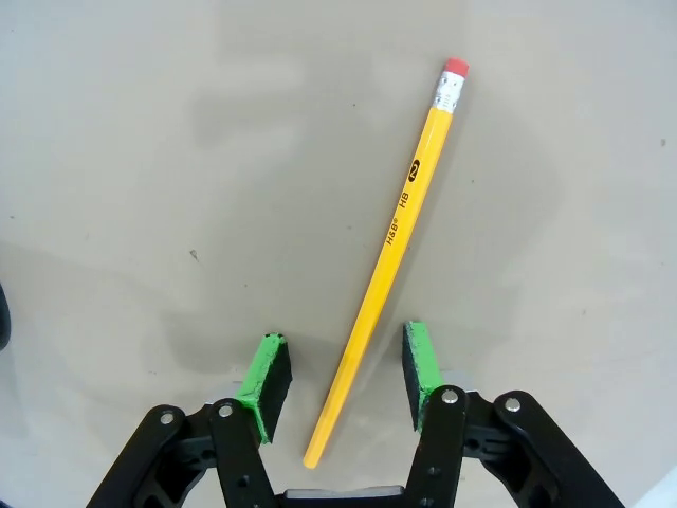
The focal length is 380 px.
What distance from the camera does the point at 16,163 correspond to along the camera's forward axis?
0.357 feet

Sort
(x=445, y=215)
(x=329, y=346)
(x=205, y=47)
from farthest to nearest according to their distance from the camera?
1. (x=329, y=346)
2. (x=445, y=215)
3. (x=205, y=47)

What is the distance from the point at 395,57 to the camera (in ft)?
0.343

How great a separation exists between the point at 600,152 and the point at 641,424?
0.708 ft

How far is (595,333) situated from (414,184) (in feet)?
0.401

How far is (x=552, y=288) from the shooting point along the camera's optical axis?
14.2 cm

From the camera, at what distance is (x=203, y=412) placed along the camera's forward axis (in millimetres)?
101

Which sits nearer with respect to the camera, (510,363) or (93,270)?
(93,270)

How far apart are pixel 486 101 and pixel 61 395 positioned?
9.36 inches

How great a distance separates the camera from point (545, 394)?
16.9 cm

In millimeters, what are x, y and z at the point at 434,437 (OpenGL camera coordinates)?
(23, -42, -84)

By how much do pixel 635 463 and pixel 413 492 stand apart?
0.311 metres

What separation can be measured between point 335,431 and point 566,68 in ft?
0.593

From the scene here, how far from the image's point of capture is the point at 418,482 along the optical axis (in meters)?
0.072

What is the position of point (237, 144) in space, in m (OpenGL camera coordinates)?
(-0.032, 0.037, -0.114)

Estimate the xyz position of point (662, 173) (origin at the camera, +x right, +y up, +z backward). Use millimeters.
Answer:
(141, 39, -121)

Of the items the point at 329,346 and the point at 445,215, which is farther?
the point at 329,346

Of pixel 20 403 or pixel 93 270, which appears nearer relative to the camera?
pixel 93 270

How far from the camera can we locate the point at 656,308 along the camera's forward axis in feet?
0.499

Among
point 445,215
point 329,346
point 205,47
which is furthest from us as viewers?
point 329,346

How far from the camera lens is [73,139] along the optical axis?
0.355 feet

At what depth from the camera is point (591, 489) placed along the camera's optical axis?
2.38 inches
